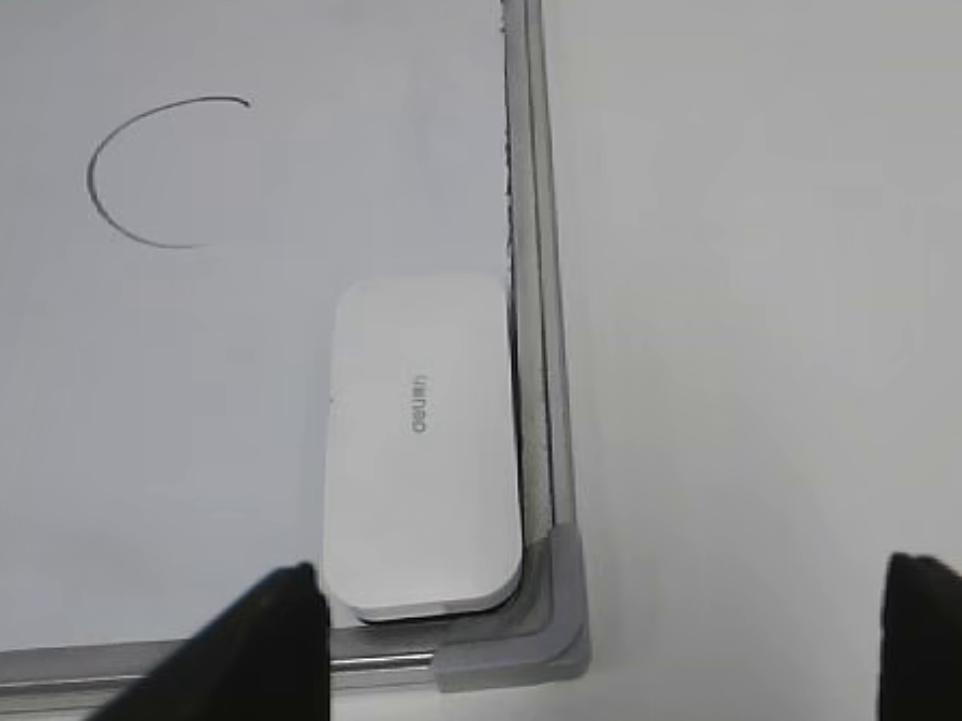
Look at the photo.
Q1. Please find the distance between the eraser seen at (x=423, y=441) and the gripper's fingertips. Tell me briefly.
A1. The Euclidean distance from the gripper fingertips to the eraser seen at (x=423, y=441) is 22.6 cm.

